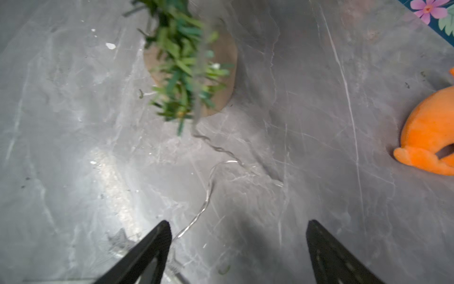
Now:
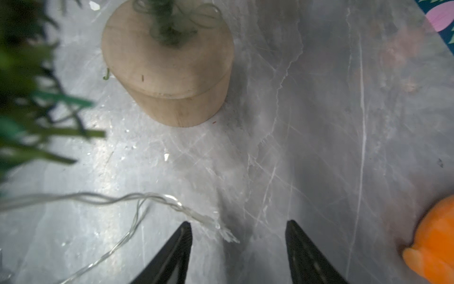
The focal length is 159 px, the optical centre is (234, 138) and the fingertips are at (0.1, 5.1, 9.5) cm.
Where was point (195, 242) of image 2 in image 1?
[246, 190]
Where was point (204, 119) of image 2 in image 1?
[224, 105]
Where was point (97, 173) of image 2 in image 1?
[162, 165]
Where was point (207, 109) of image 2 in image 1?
[224, 97]
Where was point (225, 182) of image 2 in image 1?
[254, 144]
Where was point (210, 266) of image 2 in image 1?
[262, 202]
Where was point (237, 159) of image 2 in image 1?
[257, 126]
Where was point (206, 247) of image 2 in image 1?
[255, 191]
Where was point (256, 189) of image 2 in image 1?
[277, 143]
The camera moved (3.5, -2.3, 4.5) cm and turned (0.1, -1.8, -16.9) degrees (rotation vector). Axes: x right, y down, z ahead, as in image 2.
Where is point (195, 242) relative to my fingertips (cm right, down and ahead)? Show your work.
In image 1: (246, 190)
Lens distortion: small
Without the rotation = (246, 190) rotated by (-0.1, 1.8, 16.9) degrees = (235, 192)
Shift in y = 192 - 242 = -50 px
Pixels from centre = 192 - 138 = 54 px
Depth = (focal length · move down - pixels from centre · move ahead) / shift = (159 · (-2.3) - 54 · 4.5) / (-50) = (-365.7 - 243) / (-50) = -608.7 / (-50) = 12.2 cm
Right of the camera ≈ -3.0 cm
Down from the camera ≈ 7.4 cm
Offset = (right, down, depth) - fingertips = (-3.0, 7.4, 12.2) - (0.1, 5.1, 9.5) = (-3.1, 2.3, 2.7) cm
Between the fingers? no
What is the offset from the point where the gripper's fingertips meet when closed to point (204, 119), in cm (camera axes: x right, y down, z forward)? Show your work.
In image 1: (224, 105)
Lens distortion: small
Without the rotation = (224, 105) rotated by (-0.1, 1.8, 16.9) degrees = (239, 105)
Shift in x = 239 - 204 = 35 px
Pixels from centre = 239 - 234 = 5 px
Depth = (focal length · move right - pixels from centre · move ahead) / shift = (159 · 3.5 - 5 · 4.5) / 35 = (556.5 - 22.5) / 35 = 534 / 35 = 15.3 cm
Right of the camera ≈ -2.8 cm
Down from the camera ≈ -1.7 cm
Offset = (right, down, depth) - fingertips = (-2.8, -1.7, 15.3) - (0.1, 5.1, 9.5) = (-2.9, -6.8, 5.8) cm
Between the fingers? no
